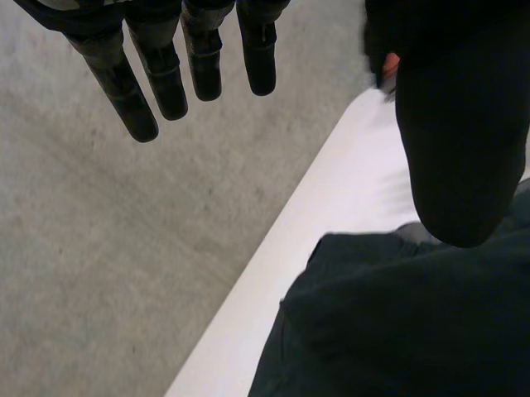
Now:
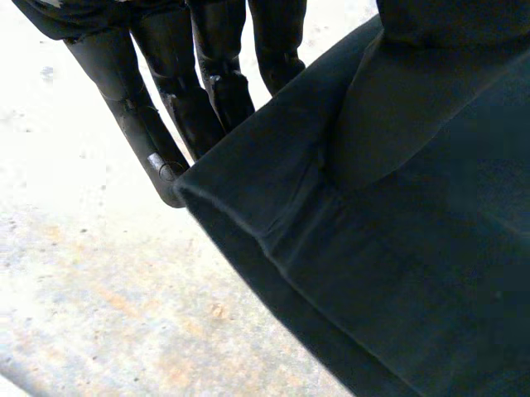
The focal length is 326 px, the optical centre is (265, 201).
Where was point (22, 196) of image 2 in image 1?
out of view
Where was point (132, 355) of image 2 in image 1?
out of view
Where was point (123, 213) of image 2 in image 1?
out of view
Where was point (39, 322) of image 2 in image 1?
out of view
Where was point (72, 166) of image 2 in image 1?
out of view
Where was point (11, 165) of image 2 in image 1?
out of view
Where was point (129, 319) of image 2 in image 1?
out of view
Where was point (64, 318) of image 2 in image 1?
out of view
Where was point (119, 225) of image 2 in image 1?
out of view
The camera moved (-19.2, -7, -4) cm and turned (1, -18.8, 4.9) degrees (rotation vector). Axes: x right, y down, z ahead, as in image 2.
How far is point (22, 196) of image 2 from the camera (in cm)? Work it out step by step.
Match in image 1: out of view, so can't triangulate
Estimated depth ≈ 65.7 cm
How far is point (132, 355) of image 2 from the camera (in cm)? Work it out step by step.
Match in image 1: out of view, so can't triangulate
Estimated depth ≈ 66.1 cm
